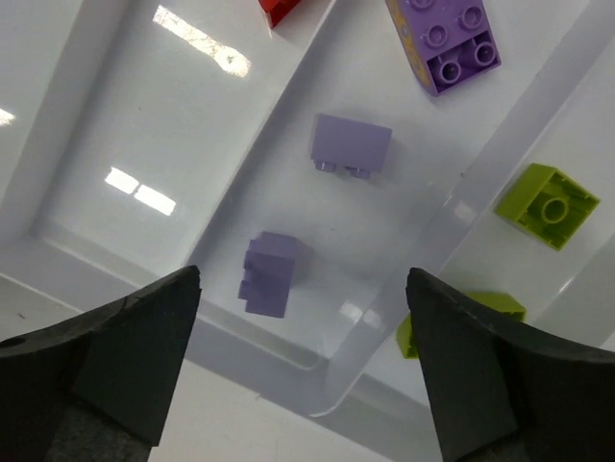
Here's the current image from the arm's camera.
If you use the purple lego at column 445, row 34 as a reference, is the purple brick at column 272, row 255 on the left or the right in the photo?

Left.

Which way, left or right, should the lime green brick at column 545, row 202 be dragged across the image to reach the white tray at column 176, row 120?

Left.

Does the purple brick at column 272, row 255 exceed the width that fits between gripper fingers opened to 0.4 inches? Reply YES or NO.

YES.

